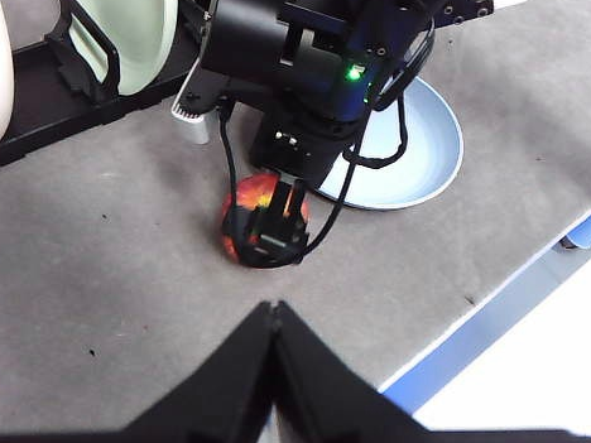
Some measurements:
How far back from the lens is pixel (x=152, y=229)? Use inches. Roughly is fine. 20
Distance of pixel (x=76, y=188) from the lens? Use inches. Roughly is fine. 20
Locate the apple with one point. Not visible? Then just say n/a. (x=244, y=202)
